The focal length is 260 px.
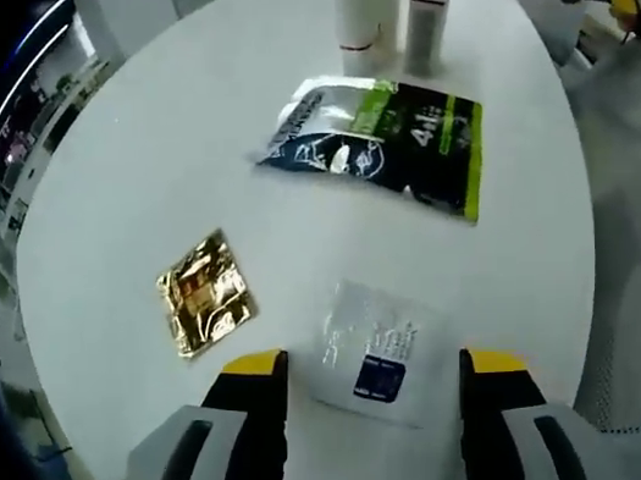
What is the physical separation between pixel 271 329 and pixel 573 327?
0.186 metres

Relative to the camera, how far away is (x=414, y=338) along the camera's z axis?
0.387ft

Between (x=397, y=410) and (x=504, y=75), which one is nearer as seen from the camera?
(x=397, y=410)

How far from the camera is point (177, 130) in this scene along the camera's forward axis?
224 mm

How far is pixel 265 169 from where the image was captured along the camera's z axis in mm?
175

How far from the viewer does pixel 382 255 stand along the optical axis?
138 mm

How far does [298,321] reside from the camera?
133 mm

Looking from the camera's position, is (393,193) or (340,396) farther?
(393,193)

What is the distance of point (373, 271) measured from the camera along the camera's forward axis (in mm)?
135

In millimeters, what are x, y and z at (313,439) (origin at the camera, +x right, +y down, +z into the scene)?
(-9, 104, 107)

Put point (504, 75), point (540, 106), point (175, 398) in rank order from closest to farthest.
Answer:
point (175, 398) < point (540, 106) < point (504, 75)

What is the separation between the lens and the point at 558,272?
0.362 feet

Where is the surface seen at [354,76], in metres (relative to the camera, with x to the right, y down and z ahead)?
(0.025, -0.152, 0.204)

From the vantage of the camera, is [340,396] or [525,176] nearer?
[340,396]

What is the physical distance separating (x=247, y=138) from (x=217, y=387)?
176mm

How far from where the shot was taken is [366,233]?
0.144 metres

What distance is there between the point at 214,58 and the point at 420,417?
0.459 meters

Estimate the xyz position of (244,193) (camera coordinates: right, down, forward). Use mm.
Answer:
(-53, -31, 171)

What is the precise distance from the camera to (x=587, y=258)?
4.20 inches

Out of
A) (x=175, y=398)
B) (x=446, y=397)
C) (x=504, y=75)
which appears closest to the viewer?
(x=446, y=397)

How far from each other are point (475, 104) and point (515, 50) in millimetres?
212

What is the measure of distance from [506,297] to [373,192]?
101mm

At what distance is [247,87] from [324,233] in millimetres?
192
